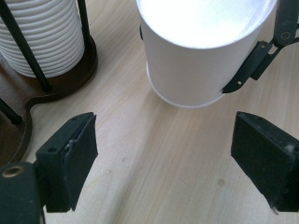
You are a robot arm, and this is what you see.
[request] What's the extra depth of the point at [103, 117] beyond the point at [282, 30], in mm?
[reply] 67 mm.
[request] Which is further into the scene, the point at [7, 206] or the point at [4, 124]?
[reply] The point at [4, 124].
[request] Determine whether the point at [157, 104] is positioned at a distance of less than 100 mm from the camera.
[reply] No.
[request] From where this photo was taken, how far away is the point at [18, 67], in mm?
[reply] 179 mm.
